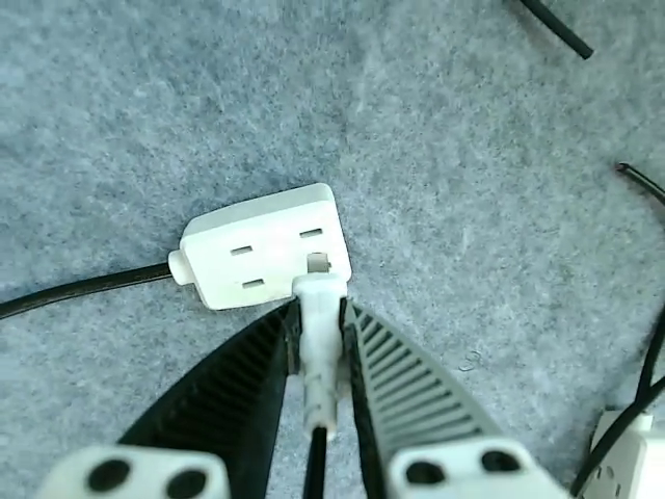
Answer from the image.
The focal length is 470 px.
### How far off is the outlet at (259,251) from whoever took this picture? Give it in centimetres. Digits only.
14.7

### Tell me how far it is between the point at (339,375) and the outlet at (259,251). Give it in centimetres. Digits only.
4.8

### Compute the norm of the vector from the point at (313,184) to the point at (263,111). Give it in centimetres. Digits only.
2.8

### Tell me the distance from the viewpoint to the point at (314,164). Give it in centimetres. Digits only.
15.4

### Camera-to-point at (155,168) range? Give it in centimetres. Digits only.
14.8

